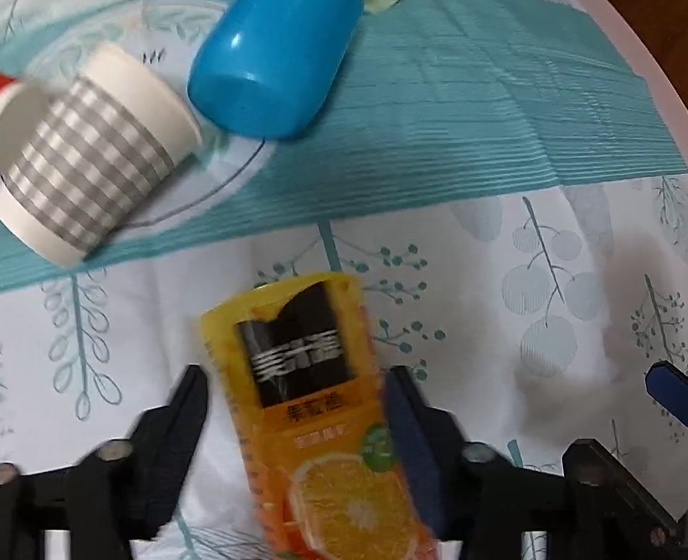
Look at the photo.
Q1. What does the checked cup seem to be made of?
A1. The checked cup seems to be made of paper.

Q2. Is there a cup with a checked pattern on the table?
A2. Yes, there is a cup with a grey and white checked pattern.

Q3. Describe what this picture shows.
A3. A dark gripper is positioned around a yellow and orange package with a picture of an orange on it, on a table covered with a white and teal plant-patterned cloth, with a checked cup and a shiny blue object nearby.

Q4. camera-to-pixel [577, 305] minus camera-to-grey checked paper cup at [93, 167]?
A4. About 8.4 cm.

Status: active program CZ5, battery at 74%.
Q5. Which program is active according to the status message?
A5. The active program is CZ5.

